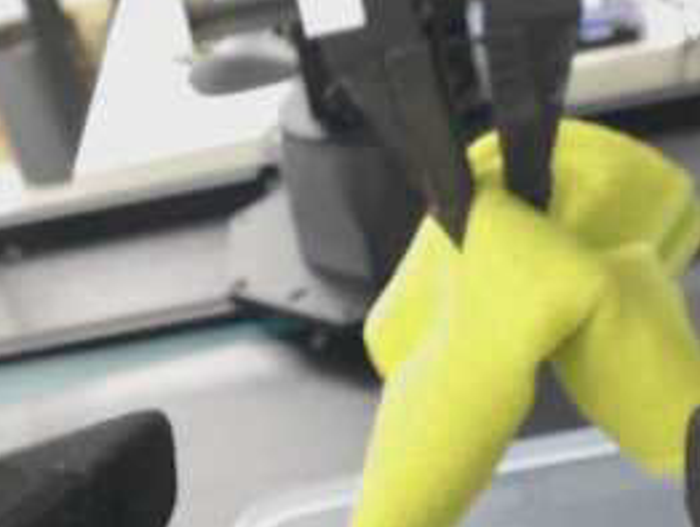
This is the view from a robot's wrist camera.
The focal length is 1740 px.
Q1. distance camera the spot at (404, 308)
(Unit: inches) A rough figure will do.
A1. Roughly 17 inches

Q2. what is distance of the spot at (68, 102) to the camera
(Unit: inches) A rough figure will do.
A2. Roughly 95 inches

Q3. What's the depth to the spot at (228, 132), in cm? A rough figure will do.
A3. Roughly 118 centimeters

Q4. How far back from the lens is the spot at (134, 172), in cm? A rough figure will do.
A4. Roughly 117 centimeters

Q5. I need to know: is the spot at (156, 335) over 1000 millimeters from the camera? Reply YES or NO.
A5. NO

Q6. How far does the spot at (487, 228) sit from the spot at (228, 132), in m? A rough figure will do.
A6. Roughly 0.78 meters

